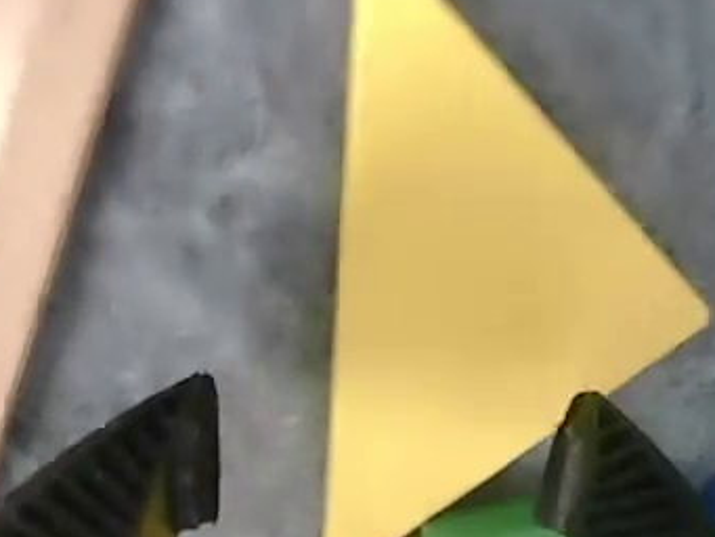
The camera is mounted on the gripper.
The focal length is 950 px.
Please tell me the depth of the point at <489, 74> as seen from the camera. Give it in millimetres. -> about 115 mm
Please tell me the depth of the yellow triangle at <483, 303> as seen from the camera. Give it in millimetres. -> about 129 mm
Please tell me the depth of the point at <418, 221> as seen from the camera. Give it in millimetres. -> about 123 mm
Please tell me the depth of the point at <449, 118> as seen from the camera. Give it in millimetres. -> about 117 mm
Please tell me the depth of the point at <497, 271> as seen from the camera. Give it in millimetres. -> about 127 mm
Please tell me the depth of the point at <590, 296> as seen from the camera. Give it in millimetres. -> about 130 mm
